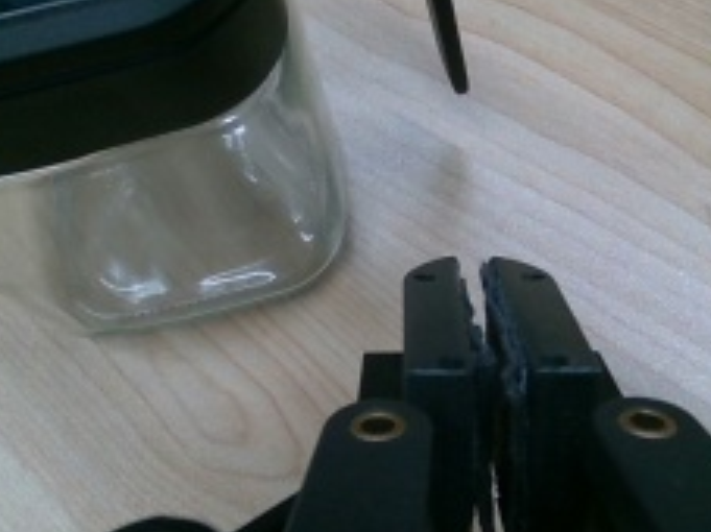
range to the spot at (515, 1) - 19 centimeters
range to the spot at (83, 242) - 17 centimeters
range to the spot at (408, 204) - 16 centimeters
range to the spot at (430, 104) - 17 centimeters
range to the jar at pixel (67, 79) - 8 centimeters
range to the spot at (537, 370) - 7 centimeters
